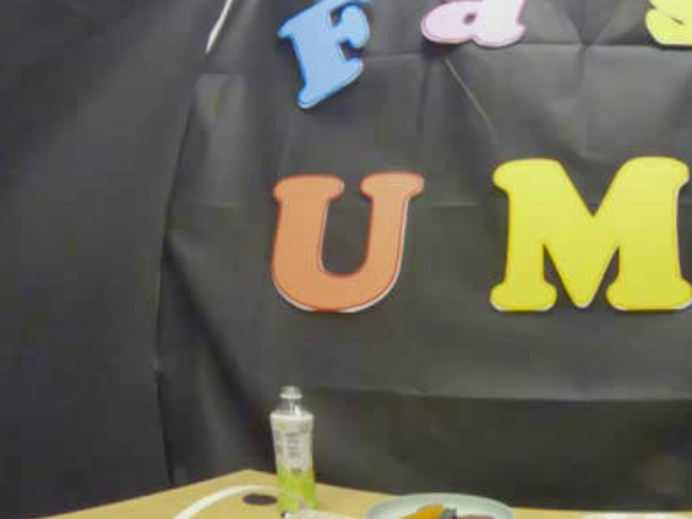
### Tell me the distance between the camera and point (604, 498). I need it in inches. Round it.
31 inches

### If I'm looking through this camera, how far away is point (391, 278)? I need it in inches. Round it.
41 inches

### Which is the more faraway one, point (255, 191) or point (588, 126)?
point (255, 191)

### How far into the scene is point (138, 191), counting from the camera? I need it in inches. Round it.
45 inches

### Does the gap between the lens and point (639, 180) exceed 20 inches? True or false?
true

